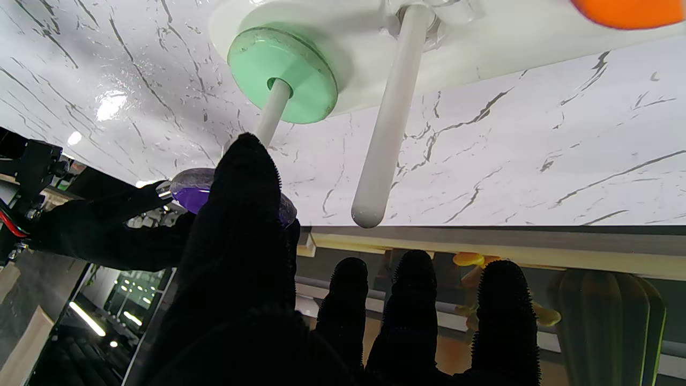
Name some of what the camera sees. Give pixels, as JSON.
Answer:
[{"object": "orange ring", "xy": [626, 10]}, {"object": "green ring", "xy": [283, 74]}]

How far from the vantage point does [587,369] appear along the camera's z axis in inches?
16.58

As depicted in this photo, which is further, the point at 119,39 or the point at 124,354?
the point at 124,354

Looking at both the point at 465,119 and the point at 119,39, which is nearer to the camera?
the point at 465,119

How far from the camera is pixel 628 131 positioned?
17.5cm

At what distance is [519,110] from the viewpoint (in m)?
0.18

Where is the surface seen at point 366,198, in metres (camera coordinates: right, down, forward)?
(0.010, -0.001, 0.085)

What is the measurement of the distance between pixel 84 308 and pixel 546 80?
6097mm

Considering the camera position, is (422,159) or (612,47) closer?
(612,47)

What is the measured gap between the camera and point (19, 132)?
1.764 ft

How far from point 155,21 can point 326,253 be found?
0.68 m

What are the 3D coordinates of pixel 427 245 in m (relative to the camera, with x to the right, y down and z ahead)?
(0.205, 0.094, 0.628)

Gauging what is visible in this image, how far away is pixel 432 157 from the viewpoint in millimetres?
259

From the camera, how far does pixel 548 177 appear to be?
0.24m

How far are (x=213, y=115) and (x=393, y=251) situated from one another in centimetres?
51.1

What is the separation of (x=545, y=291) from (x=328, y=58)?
54.3cm

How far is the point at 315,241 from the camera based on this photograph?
83.8 centimetres

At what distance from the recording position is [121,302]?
4554 mm
